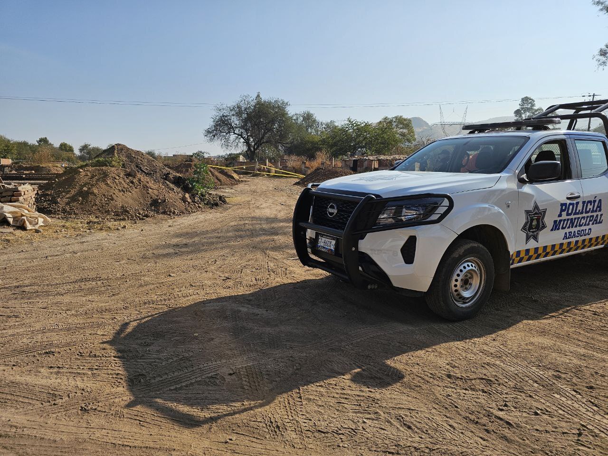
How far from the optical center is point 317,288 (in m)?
5.62

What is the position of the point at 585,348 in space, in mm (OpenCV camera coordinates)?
(2619, 1121, 3967)

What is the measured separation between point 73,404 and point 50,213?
10.3m

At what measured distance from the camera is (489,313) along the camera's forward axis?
15.9 ft

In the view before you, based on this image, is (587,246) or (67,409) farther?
(587,246)

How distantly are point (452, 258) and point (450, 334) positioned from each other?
75cm

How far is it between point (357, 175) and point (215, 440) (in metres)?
3.52

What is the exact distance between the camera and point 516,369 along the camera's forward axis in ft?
11.7

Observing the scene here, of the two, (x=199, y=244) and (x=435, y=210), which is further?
(x=199, y=244)

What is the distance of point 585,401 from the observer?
3098 mm

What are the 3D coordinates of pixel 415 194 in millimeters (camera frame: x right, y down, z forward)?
(1078, -329, 4125)

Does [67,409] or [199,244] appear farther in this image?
[199,244]

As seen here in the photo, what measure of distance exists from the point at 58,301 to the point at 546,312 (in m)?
5.76

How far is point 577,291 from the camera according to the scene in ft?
18.4

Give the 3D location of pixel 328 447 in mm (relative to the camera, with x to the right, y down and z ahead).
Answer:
(153, 1346, 2617)

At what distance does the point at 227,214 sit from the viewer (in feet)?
42.7

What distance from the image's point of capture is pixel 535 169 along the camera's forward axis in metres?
4.60

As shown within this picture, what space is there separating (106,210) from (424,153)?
9.66 m

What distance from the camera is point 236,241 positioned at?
8.95m

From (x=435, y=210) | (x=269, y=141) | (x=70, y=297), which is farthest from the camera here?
(x=269, y=141)

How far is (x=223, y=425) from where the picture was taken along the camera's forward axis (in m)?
2.82

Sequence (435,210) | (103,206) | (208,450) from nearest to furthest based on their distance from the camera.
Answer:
(208,450) < (435,210) < (103,206)

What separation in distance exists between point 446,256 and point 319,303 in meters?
1.62
